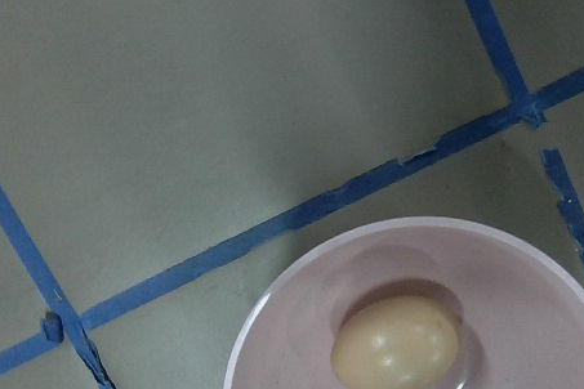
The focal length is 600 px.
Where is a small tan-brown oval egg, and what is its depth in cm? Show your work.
Location: (397, 345)
Endpoints: (334, 346), (458, 346)
Span in pixels = 458 - 334 = 124 px
True span ≈ 5.2 cm
Depth = focal length * true span / span in pixels = 600 * 5.2 / 124 = 25.2 cm
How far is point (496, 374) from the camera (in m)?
0.28
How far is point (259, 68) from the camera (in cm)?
26.4
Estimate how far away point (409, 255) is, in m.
0.26
